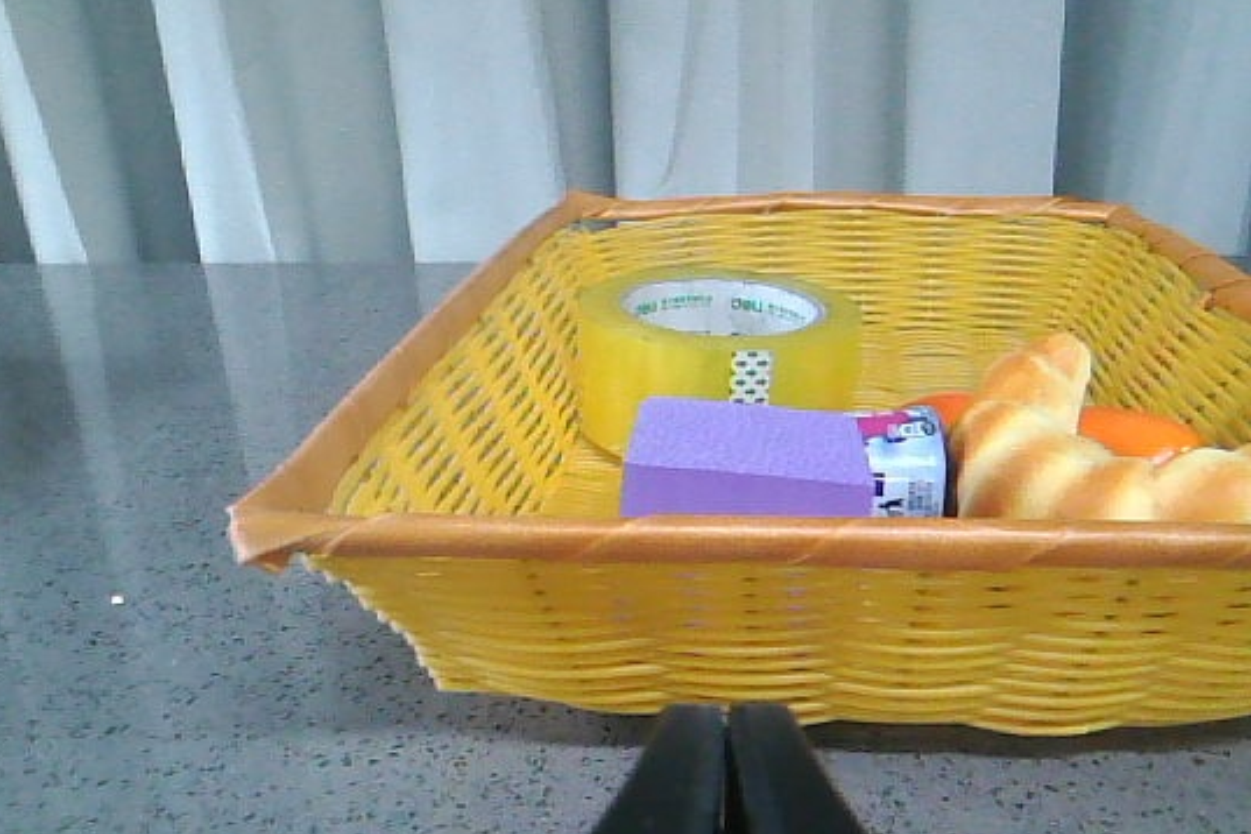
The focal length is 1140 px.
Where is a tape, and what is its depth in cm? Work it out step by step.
Location: (667, 331)
Edges: (578, 372), (857, 317)
Apparent span = sqrt((857 - 578)**2 + (372 - 317)**2) = 284 px
True span ~ 10.8 cm
Depth = focal length * true span / apparent span = 1140 * 10.8 / 284 = 43.4 cm
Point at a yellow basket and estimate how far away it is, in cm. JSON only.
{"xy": [448, 490], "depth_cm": 32.4}
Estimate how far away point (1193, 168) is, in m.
0.721
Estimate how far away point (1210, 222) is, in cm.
74.2
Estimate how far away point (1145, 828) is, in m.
0.267
